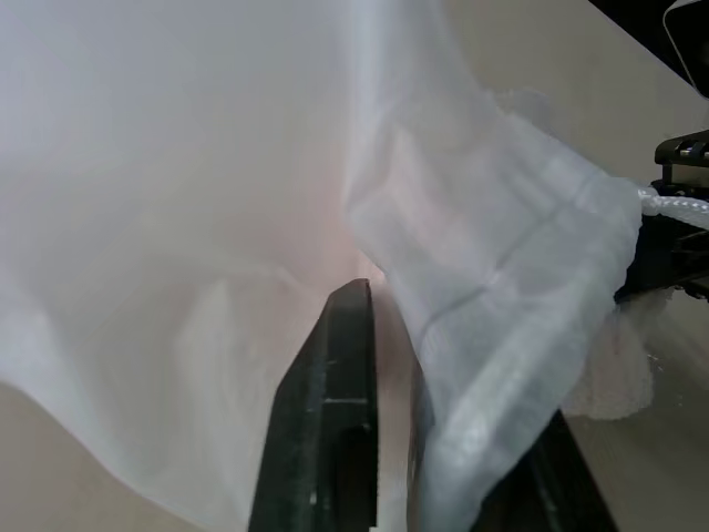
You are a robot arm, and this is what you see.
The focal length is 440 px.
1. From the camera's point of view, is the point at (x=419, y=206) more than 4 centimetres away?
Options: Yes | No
Yes
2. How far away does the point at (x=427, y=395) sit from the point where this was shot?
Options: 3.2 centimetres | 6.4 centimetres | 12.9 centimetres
6.4 centimetres
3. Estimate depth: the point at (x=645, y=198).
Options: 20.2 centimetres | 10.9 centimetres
10.9 centimetres
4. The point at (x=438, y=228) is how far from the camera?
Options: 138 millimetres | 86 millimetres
86 millimetres
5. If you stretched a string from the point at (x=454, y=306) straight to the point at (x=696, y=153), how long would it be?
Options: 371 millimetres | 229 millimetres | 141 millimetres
141 millimetres
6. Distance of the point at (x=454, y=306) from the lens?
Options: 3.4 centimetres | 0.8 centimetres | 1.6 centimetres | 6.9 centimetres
6.9 centimetres
